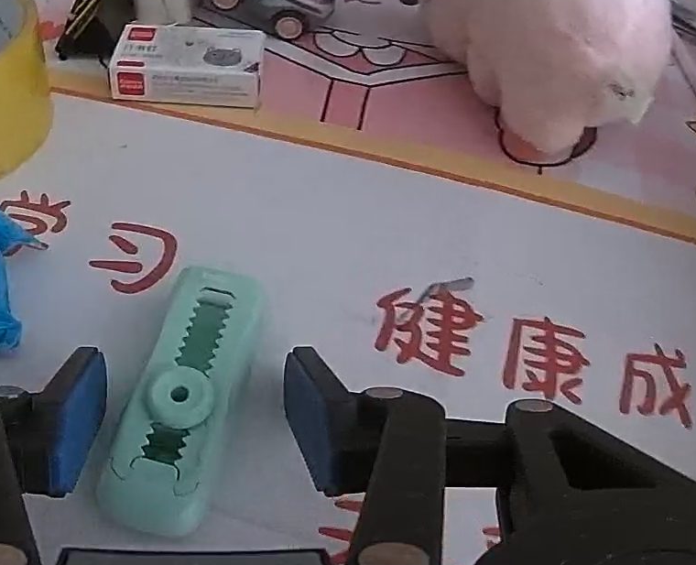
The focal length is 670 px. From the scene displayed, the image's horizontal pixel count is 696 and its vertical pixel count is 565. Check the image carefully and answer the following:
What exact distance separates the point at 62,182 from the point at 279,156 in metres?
0.071

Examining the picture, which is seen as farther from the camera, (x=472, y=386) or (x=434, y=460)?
(x=472, y=386)

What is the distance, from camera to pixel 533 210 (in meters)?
0.223

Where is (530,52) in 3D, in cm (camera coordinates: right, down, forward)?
(6.2, -7.2, 21.1)

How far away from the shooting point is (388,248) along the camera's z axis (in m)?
0.204

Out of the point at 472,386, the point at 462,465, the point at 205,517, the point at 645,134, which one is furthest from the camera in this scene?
the point at 645,134

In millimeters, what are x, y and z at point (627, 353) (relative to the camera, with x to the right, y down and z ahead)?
(84, 23, 192)

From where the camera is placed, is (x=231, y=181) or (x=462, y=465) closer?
(x=462, y=465)

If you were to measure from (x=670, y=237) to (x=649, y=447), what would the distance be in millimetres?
84

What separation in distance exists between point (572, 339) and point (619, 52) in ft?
0.294

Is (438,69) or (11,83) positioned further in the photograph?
(438,69)

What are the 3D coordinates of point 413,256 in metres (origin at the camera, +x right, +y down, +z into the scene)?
(0.020, -0.007, 0.203)

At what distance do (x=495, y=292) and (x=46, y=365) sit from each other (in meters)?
0.127

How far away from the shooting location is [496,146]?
24.1 centimetres

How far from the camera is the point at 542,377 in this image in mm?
184

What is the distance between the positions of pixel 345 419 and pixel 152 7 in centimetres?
22.0

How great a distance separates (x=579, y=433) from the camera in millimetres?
88

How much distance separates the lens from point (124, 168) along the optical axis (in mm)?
210

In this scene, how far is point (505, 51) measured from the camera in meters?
0.221

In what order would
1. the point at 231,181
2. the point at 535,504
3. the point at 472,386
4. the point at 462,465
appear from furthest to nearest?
the point at 231,181 → the point at 472,386 → the point at 462,465 → the point at 535,504

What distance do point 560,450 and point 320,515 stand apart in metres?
0.078

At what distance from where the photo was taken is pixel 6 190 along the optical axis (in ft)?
0.643

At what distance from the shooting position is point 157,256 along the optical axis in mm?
190
